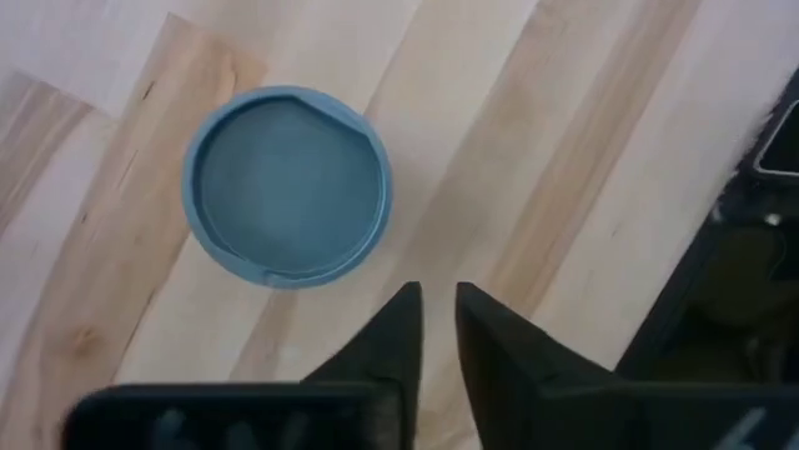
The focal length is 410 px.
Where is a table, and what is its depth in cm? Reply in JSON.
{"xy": [599, 163], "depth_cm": 20.9}
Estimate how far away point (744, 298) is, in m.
0.243
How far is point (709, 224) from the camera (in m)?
0.229
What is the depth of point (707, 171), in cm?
22.2
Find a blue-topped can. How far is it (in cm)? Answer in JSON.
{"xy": [287, 185], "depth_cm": 13.3}
